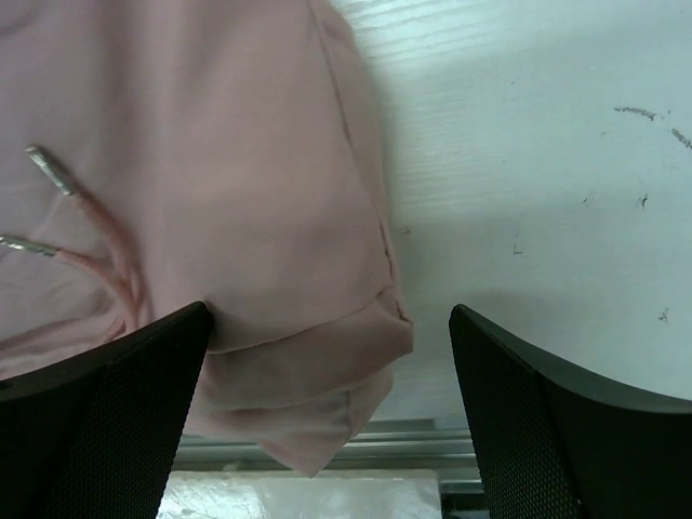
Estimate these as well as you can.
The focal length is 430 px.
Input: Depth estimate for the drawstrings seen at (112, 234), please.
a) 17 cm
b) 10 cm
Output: a
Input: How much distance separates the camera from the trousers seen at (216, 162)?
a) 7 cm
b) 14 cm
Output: b
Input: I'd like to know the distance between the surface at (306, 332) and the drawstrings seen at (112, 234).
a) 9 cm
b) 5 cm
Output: a
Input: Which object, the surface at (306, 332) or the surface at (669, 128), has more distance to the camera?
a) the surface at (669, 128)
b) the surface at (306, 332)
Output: a
